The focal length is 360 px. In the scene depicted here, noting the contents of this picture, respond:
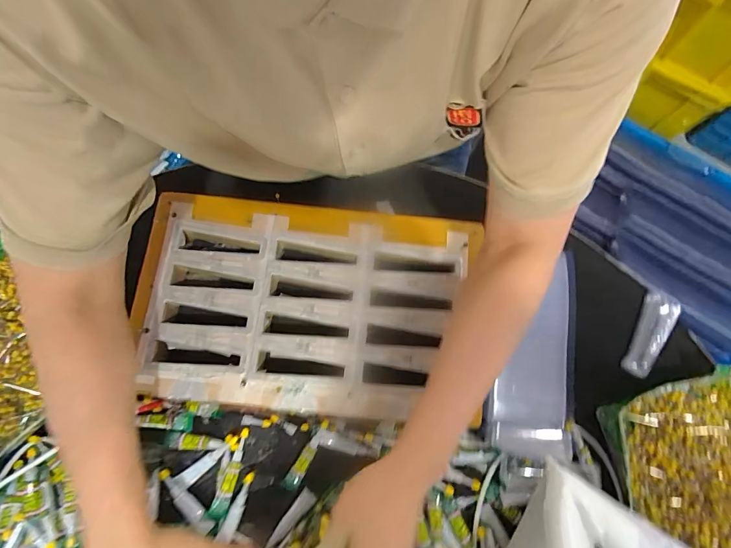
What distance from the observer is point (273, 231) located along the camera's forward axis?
416 millimetres

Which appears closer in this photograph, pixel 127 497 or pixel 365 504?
pixel 365 504

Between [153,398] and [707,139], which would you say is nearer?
[153,398]

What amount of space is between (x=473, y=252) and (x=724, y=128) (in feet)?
1.968

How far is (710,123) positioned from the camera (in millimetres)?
642

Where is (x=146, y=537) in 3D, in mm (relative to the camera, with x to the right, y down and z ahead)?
(-183, 220, 303)

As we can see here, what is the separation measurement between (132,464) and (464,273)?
0.363 meters

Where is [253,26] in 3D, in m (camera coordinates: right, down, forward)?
(-0.060, -0.134, 0.197)

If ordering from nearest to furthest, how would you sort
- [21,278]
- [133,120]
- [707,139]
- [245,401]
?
1. [133,120]
2. [21,278]
3. [245,401]
4. [707,139]

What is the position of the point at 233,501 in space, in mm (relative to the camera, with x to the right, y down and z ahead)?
(-134, 230, 369)

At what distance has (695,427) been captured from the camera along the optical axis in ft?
1.289

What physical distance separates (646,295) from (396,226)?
0.314 m

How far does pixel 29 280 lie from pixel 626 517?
53.2 cm

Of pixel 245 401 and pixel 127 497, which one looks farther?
pixel 245 401

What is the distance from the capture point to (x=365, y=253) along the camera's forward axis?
0.415 meters

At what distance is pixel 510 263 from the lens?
28.9 centimetres

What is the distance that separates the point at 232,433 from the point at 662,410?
0.471 metres

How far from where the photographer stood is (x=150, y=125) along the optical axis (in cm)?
24.4

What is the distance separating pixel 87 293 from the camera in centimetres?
28.3

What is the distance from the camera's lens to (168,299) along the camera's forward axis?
1.315 ft

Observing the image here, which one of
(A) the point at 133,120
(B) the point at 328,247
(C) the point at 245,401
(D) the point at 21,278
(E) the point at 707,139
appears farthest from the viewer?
(E) the point at 707,139

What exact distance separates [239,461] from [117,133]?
32.2 cm

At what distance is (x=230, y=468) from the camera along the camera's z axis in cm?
37.6
